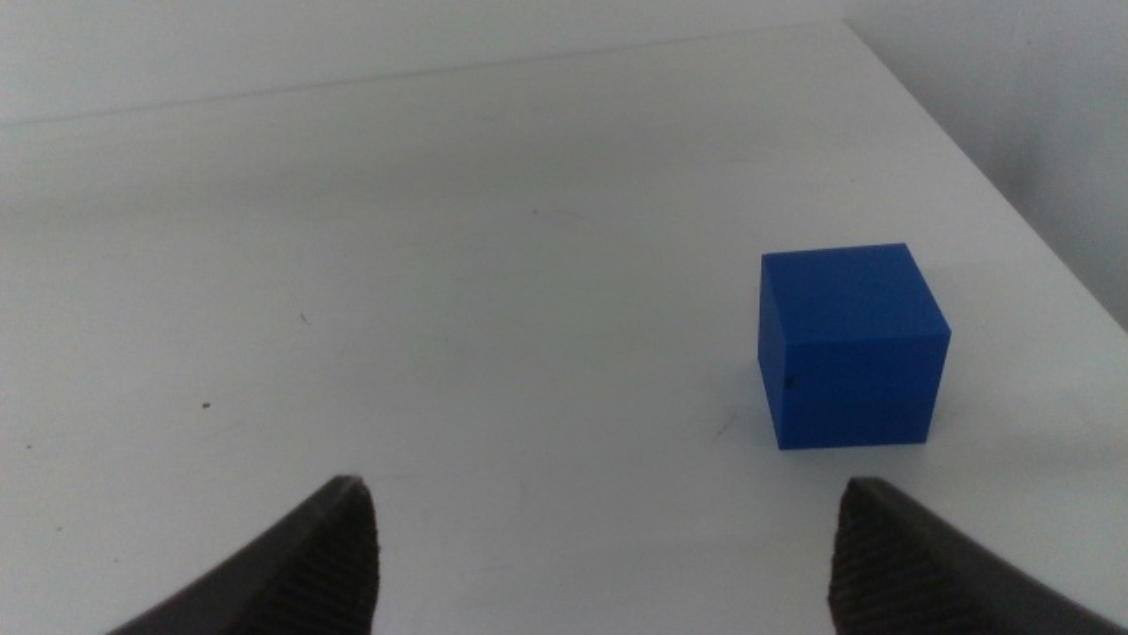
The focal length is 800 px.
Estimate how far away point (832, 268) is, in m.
0.282
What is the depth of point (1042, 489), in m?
0.261
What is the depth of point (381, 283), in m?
0.399
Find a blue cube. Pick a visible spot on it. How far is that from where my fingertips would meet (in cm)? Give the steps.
Where the fingertips would meet: at (608, 528), depth ≈ 11.9 cm
Blue cube: at (852, 344), depth ≈ 25.5 cm
Forward = object depth - fingertip depth = 25.5 - 11.9 = 13.6 cm
Right of the fingertips ≈ 8.5 cm
Down from the fingertips ≈ -2.2 cm
Total distance = √(forward² + right² + down²) = √(13.6² + 8.5² + (-2.2)²) = 16.2 cm
